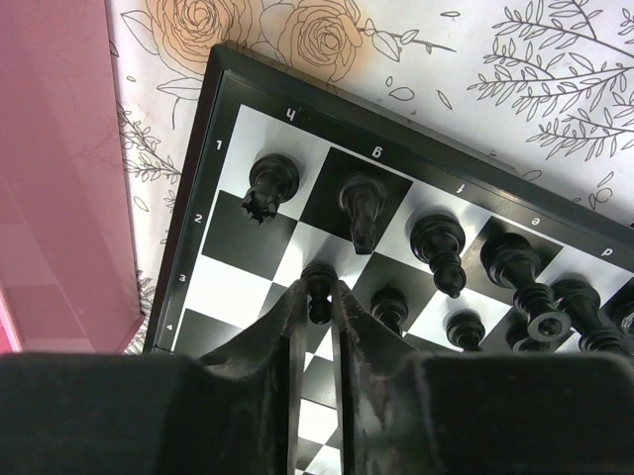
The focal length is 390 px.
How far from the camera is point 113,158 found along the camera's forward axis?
149 mm

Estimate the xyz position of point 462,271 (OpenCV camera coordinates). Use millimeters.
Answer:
(44, 9, 120)

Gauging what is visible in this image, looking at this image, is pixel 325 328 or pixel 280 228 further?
pixel 325 328

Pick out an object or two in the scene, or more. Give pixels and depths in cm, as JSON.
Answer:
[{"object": "black pawn", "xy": [319, 273], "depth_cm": 15.5}, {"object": "rook", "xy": [268, 188], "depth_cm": 11.8}, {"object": "knight", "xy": [364, 210], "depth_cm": 12.1}]

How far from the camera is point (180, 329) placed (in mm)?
182

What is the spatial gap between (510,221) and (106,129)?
0.497 feet

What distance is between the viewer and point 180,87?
5.60 inches

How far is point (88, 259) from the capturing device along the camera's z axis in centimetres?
14.3

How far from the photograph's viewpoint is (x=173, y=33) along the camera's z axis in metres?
0.13

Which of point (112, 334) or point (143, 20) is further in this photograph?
point (112, 334)

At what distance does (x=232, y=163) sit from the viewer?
0.14m

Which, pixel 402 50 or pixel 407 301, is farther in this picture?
pixel 407 301

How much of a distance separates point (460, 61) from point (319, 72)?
0.158 feet

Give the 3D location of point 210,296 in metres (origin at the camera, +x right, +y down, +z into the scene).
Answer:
(-0.049, 0.024, 0.171)

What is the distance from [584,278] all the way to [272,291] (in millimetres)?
125

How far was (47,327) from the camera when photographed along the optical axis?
0.12 metres

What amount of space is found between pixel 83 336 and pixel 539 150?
0.19 m

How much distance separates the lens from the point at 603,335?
0.13m
